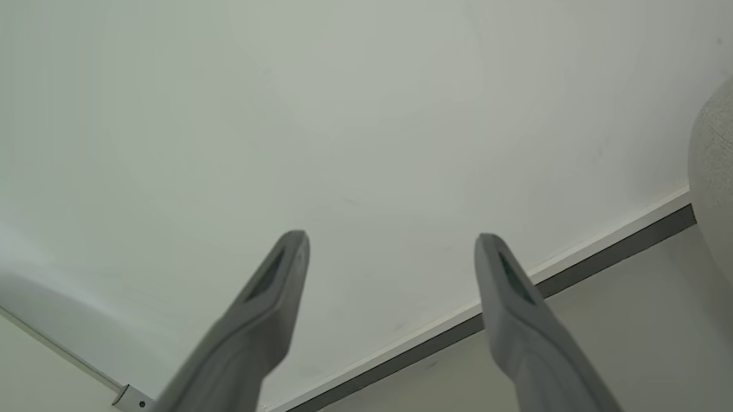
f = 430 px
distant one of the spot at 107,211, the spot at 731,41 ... the spot at 107,211
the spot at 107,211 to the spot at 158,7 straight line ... 39cm
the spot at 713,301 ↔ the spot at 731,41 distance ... 34cm
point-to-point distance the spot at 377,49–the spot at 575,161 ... 33cm
